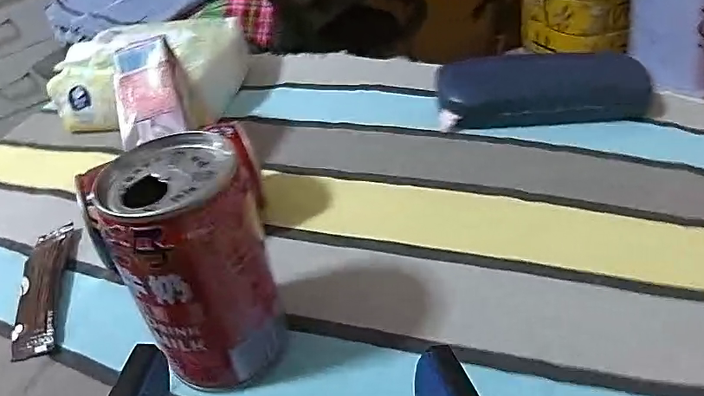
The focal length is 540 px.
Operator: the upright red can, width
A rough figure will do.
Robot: 5 centimetres
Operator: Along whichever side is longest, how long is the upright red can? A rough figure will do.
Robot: 9 centimetres
